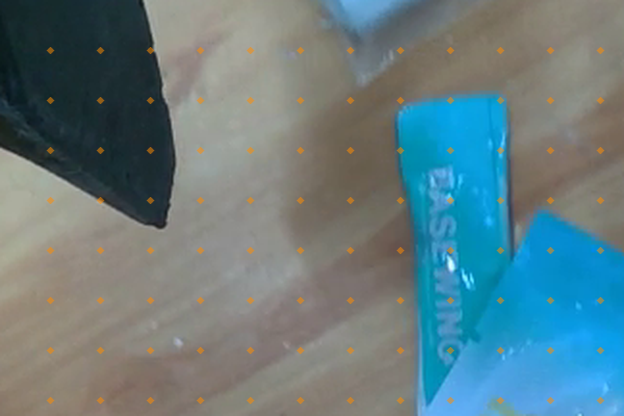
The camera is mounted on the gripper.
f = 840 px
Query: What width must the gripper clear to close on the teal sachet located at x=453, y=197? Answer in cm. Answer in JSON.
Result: {"answer_cm": 2.2}
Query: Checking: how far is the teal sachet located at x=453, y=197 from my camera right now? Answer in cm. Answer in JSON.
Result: {"answer_cm": 18.6}
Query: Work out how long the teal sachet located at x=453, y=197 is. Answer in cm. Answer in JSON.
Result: {"answer_cm": 5.7}
